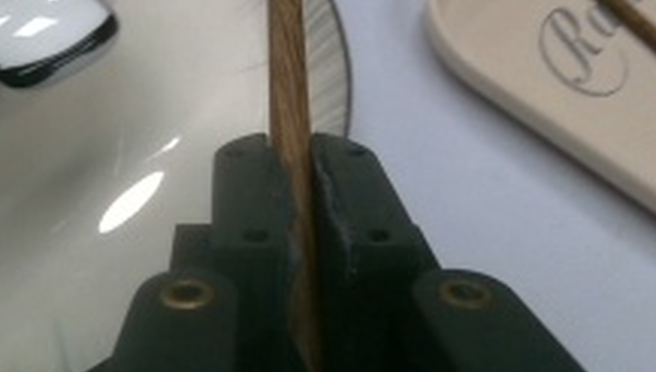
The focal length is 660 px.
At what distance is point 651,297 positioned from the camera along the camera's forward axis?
19.0cm

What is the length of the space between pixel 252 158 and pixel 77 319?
0.072 m

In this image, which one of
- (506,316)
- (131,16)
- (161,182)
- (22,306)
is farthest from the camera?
(131,16)

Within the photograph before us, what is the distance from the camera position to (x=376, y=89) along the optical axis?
20.3cm

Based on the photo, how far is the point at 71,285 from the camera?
14.6 cm

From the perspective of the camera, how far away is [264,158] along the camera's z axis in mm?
98

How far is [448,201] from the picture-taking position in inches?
7.46

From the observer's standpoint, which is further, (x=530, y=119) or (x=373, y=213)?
(x=530, y=119)

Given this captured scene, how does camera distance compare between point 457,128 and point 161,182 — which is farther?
point 457,128

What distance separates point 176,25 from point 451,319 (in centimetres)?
14.5

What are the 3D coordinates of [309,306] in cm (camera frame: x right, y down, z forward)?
(-0.3, 1.6, 8.7)

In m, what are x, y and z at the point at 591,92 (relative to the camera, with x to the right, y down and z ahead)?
(0.082, -0.030, 0.220)

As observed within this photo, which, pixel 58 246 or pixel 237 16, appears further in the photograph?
pixel 237 16

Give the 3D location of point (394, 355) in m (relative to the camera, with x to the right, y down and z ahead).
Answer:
(0.007, 0.019, 0.078)

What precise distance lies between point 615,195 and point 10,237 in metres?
0.167

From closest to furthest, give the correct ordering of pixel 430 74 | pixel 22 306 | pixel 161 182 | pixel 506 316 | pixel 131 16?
1. pixel 506 316
2. pixel 22 306
3. pixel 161 182
4. pixel 131 16
5. pixel 430 74

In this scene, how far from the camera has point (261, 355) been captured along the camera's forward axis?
0.247 ft

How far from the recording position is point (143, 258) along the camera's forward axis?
153mm

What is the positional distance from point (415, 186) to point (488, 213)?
0.069ft

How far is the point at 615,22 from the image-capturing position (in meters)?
0.239

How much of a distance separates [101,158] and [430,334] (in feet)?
0.394

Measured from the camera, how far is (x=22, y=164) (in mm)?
157
